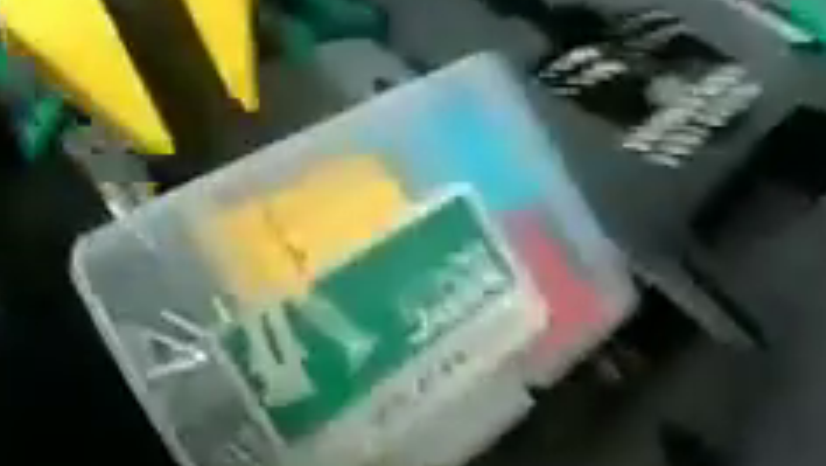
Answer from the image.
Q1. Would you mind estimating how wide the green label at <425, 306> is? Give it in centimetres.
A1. 3.2

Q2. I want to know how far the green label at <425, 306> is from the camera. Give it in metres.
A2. 0.148

